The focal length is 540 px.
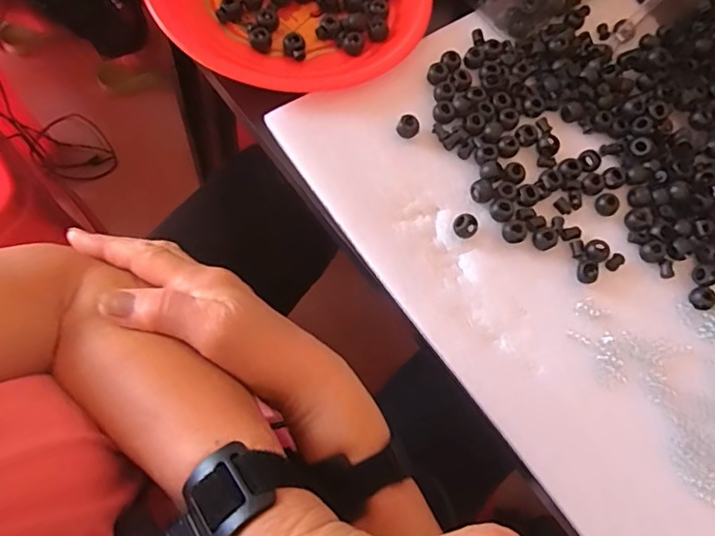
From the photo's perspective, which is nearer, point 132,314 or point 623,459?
point 132,314

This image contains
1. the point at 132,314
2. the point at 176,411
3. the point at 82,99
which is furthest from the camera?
the point at 82,99

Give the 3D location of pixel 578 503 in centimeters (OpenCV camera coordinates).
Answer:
(14.2, 15.2, 34.5)

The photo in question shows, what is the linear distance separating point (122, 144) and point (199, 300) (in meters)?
1.146

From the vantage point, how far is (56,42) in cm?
124.0

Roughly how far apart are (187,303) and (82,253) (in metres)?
0.082

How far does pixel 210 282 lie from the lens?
30.0 cm

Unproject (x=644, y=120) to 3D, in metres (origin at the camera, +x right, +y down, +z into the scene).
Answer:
(0.230, -0.118, 0.430)

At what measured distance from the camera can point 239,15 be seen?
0.434 m

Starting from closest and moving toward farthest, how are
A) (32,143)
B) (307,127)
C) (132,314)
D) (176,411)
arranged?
(176,411), (132,314), (307,127), (32,143)

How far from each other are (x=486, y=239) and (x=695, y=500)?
0.718 ft

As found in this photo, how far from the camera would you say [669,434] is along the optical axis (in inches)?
14.30

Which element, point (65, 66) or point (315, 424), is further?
point (65, 66)

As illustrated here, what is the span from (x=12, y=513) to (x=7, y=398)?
0.058 meters

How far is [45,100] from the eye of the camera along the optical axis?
1168 millimetres

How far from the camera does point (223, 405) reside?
0.854 ft

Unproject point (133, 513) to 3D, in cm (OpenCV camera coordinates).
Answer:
(-10.6, 11.6, 25.2)

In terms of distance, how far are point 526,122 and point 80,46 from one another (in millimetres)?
1222

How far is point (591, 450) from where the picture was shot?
357 millimetres

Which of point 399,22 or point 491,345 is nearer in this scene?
point 491,345

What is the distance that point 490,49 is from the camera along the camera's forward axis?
447mm

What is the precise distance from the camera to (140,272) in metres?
0.310
